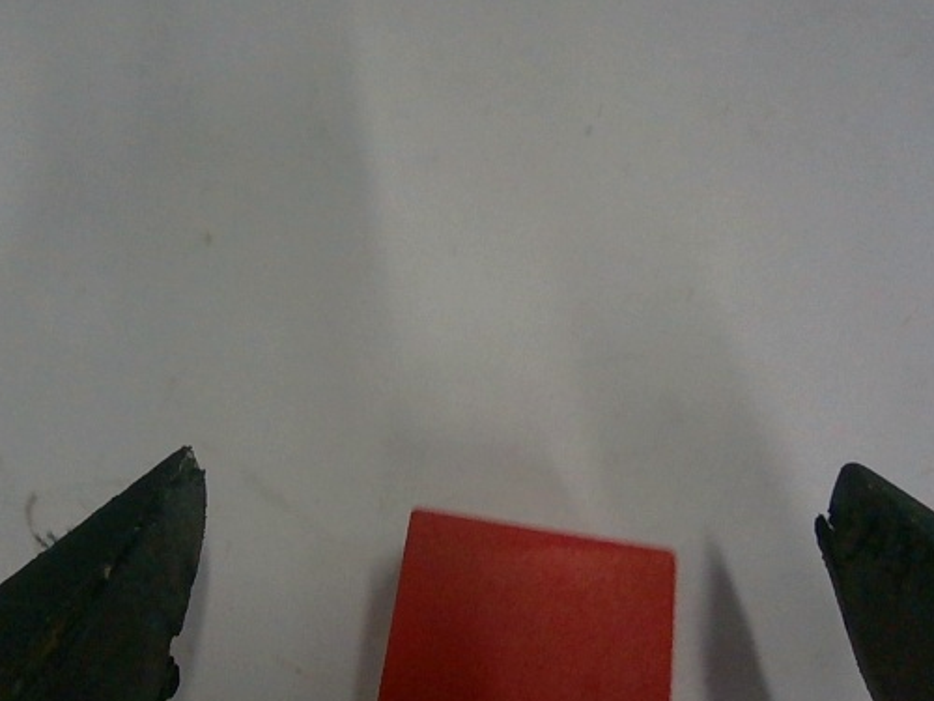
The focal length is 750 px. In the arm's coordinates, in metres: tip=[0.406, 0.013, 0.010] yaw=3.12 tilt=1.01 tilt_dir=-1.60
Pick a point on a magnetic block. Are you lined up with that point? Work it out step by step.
Magnetic block: pixel (522, 632)
Going straight down, the gripper lands at: (501, 518)
Error right in the picture ≈ 0.000 m
Error up in the picture ≈ -0.020 m
Picture right, in the arm's axes = (cos(yaw), sin(yaw)) = (cos(3.12), sin(3.12)) = (-1.000, 0.022)
Picture up, in the arm's axes = (-sin(yaw), cos(yaw)) = (-0.022, -1.000)
Move = error right × picture right + error up × picture up = 0.000 × (-1.000, 0.022) + (-0.020) × (-0.022, -1.000) = (0.000, 0.020) m
New position = tip + move = (0.406, 0.013) + (0.000, 0.020) = (0.406, 0.033) m
Length of the move = √(0.000² + 0.020²) = 0.02000 m
Lined up (within 0.02 m)? 0.02000 ≥ 0.02, so no
